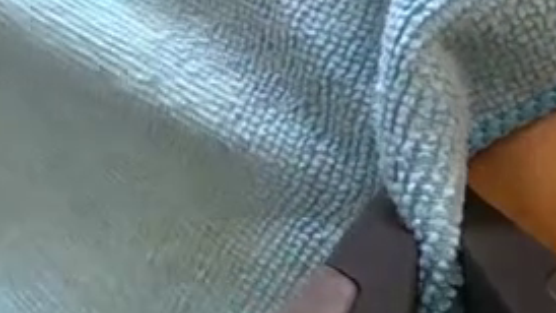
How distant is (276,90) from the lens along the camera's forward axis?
0.403 feet

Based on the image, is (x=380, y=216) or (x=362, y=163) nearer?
(x=380, y=216)

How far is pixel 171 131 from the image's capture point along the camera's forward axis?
0.430ft

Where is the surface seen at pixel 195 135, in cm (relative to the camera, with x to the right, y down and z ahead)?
(-1.5, -0.4, 12.8)

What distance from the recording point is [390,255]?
78mm

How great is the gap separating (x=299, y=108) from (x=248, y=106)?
0.40 inches

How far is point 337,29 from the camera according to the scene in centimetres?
11.7

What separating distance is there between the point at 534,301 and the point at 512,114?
0.04 meters

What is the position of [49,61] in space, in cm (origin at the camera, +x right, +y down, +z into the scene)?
(-4.8, -2.0, 14.6)

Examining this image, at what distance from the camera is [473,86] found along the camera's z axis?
0.332 ft

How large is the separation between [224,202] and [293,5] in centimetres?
3.9

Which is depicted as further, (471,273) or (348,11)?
(348,11)

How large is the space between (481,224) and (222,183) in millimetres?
55

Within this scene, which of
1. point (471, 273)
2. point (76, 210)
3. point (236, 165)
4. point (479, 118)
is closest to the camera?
point (471, 273)

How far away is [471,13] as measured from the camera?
9.6 cm

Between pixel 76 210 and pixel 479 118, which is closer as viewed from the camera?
pixel 479 118

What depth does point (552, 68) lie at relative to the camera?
3.86 inches

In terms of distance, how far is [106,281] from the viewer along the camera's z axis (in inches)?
5.49

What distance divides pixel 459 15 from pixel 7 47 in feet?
0.34

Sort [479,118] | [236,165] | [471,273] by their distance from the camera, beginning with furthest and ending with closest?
[236,165] > [479,118] > [471,273]

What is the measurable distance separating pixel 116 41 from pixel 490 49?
0.250 ft

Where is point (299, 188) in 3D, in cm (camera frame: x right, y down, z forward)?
(0.4, 0.5, 11.8)

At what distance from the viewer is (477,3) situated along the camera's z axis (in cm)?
9.6
